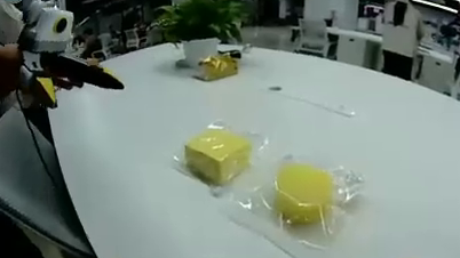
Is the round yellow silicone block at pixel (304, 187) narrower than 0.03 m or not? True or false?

false

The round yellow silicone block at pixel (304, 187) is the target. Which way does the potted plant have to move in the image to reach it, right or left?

right

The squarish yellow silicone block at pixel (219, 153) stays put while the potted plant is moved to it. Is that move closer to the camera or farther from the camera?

closer

